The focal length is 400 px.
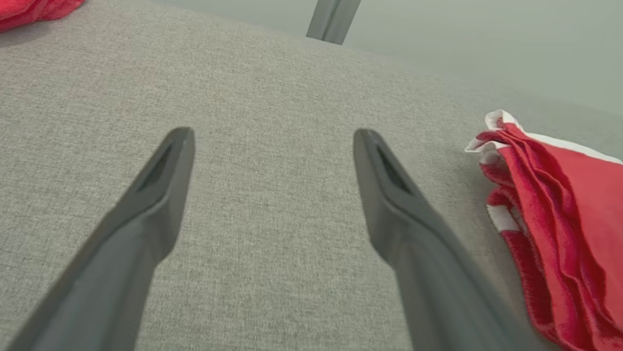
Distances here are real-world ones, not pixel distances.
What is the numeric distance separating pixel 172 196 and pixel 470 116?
0.357m

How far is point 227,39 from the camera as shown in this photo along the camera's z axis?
357 mm

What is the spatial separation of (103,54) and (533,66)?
2.808 feet

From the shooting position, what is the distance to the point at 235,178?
9.13 inches

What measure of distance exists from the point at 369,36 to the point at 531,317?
62.5 centimetres

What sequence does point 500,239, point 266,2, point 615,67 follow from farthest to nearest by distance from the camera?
point 615,67 → point 266,2 → point 500,239

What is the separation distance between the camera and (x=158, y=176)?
87 mm

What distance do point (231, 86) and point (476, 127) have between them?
22.4cm

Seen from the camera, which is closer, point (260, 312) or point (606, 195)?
point (260, 312)

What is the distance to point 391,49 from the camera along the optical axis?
776mm

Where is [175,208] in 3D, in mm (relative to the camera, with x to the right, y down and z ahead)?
(-29, 7, 84)

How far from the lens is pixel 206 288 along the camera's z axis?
0.184 m

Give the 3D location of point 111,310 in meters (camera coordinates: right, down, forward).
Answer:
(-0.032, 0.022, 0.063)

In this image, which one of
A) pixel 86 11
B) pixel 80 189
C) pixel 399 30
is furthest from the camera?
pixel 399 30

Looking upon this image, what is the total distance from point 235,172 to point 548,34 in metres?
0.815

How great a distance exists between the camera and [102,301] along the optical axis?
0.062 meters

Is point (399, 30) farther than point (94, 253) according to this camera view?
Yes

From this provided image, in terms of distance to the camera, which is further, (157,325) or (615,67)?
(615,67)

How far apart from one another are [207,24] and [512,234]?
31.4 cm

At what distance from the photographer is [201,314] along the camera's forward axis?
6.96 inches

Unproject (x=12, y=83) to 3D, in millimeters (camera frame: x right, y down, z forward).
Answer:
(-189, -57, 222)

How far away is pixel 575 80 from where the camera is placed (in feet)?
2.934

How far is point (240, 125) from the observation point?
0.870 feet
